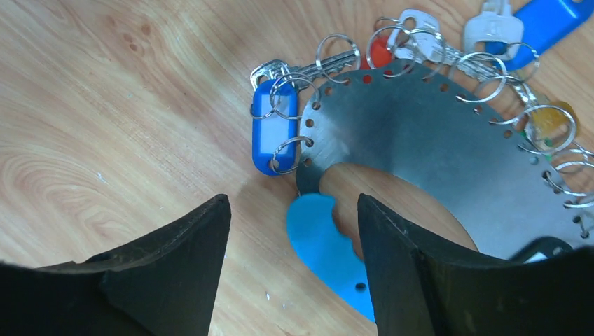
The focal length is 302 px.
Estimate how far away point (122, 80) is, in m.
0.16
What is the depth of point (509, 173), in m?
0.15
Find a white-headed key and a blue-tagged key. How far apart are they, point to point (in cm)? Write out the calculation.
White-headed key: at (493, 25), depth ≈ 13.7 cm
Blue-tagged key: at (266, 132), depth ≈ 15.2 cm
Gap across the image ≈ 11.6 cm
Depth gap = 15.2 - 13.7 = 1.5 cm
Total distance = √(gap across the image² + depth gap²) = √(11.6² + 1.5²) = 11.7 cm
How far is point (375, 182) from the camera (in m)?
0.16
